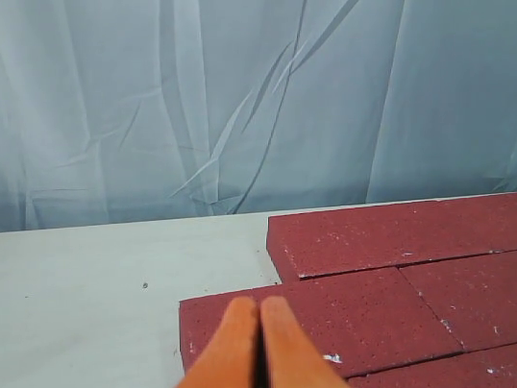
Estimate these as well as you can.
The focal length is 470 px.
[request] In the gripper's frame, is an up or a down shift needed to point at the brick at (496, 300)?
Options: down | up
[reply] down
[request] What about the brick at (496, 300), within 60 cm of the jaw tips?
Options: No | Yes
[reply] Yes
